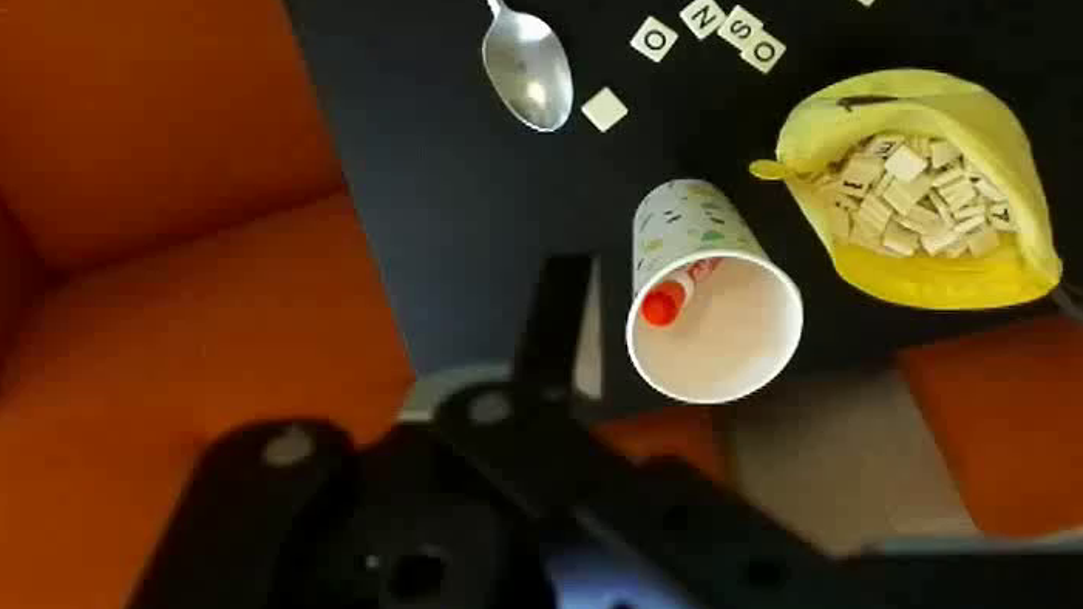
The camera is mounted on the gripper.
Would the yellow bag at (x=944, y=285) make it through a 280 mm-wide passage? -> yes
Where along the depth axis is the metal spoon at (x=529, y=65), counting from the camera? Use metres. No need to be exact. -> 0.59
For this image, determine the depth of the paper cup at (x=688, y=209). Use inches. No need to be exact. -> 24
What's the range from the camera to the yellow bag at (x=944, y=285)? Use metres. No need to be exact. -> 0.66
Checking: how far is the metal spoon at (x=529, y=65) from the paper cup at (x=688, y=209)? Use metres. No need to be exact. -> 0.11
